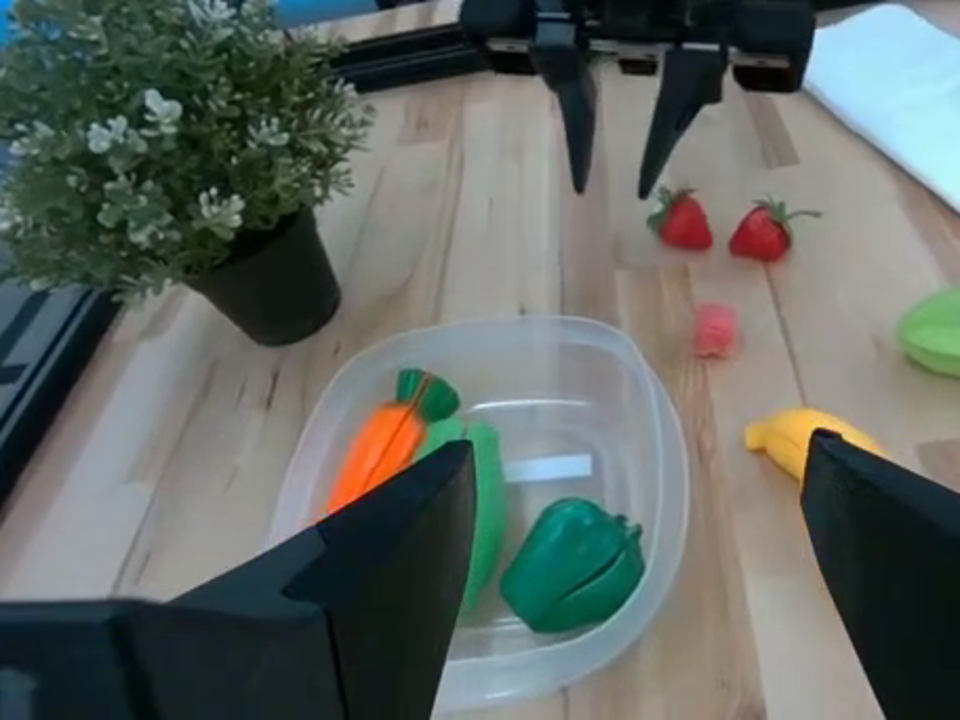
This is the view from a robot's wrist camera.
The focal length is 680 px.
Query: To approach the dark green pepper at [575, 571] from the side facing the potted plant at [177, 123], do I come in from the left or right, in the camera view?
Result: left
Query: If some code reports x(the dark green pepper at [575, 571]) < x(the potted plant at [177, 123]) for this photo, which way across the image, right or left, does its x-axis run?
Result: left
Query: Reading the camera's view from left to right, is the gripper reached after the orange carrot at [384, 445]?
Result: yes
